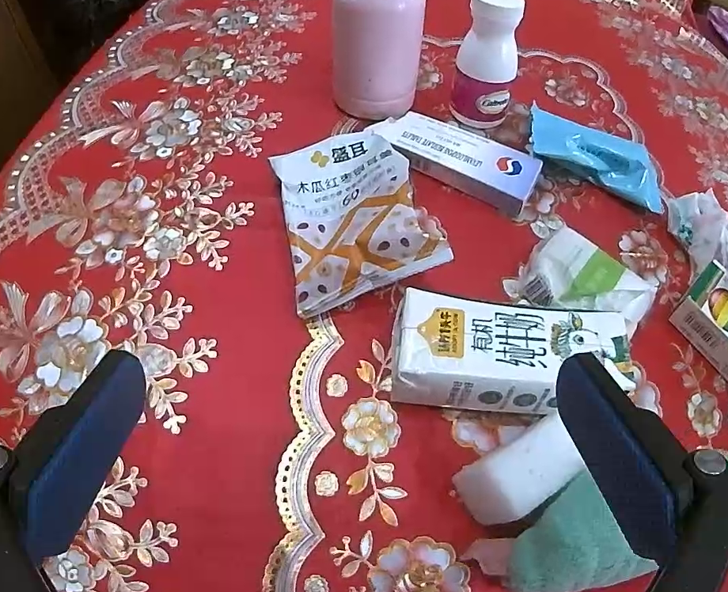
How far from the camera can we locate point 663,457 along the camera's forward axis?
73 mm

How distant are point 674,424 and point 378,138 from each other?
27.6 centimetres

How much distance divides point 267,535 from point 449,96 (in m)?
0.379

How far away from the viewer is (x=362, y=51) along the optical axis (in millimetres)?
334

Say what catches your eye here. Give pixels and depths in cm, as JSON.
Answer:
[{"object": "green cloth", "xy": [557, 548], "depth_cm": 17.0}, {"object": "white block", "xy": [517, 472], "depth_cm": 19.4}, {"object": "medicine box", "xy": [466, 168], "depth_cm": 33.1}]

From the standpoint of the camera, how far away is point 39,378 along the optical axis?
247 mm

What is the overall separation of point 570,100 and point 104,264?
436 mm

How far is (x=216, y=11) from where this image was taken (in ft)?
1.684

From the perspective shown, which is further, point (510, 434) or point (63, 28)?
point (63, 28)

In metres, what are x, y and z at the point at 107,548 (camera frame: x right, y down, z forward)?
(-0.127, 0.134, 0.200)

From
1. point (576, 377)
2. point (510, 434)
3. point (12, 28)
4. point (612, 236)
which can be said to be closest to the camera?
point (576, 377)

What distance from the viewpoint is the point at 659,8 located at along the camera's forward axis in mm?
595

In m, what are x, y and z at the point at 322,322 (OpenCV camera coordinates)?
(-0.024, 0.016, 0.283)

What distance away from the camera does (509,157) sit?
1.109 feet

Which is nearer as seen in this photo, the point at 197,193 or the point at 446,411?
the point at 446,411

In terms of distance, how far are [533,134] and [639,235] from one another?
0.114 meters

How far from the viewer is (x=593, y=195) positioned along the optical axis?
0.350 meters

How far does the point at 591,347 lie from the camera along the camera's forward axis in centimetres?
23.0
